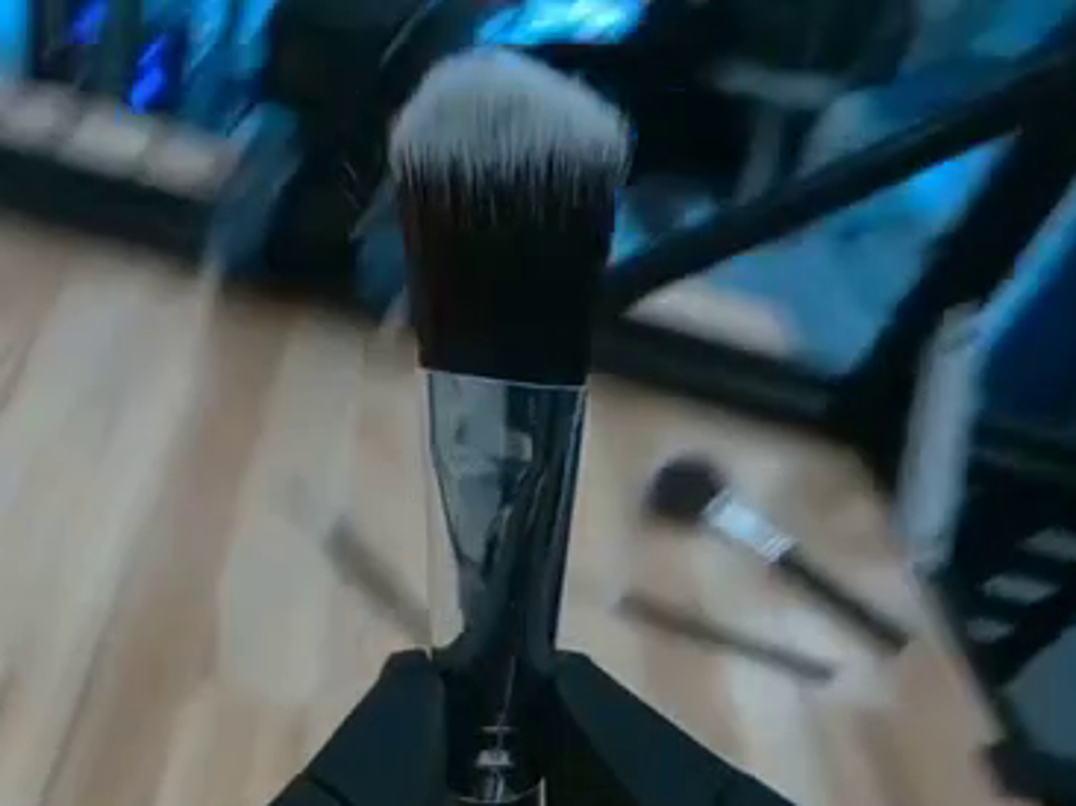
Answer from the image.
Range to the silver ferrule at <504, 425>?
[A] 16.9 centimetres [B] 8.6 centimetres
[B] 8.6 centimetres
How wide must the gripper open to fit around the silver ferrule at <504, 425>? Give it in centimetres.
1.3 centimetres
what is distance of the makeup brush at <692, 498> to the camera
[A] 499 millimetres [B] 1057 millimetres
[A] 499 millimetres
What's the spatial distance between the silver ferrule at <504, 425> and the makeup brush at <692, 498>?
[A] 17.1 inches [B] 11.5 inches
[A] 17.1 inches
